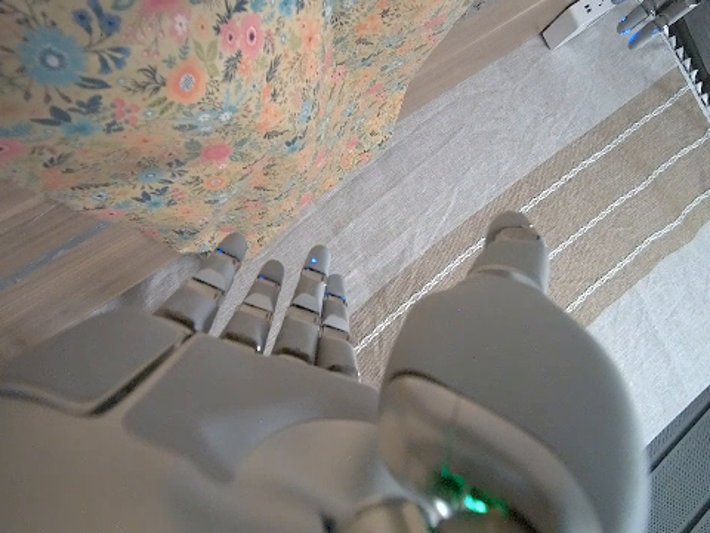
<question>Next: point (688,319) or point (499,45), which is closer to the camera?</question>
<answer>Point (499,45)</answer>
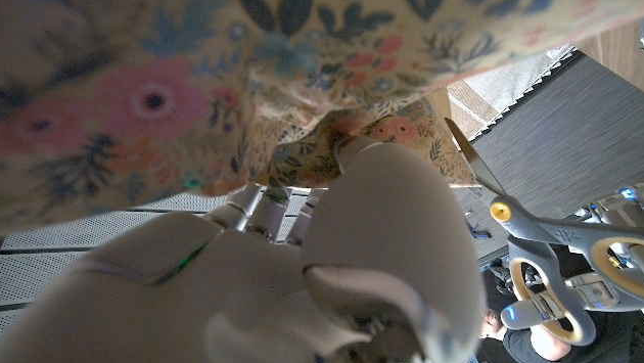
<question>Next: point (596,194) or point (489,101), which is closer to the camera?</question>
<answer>Point (489,101)</answer>
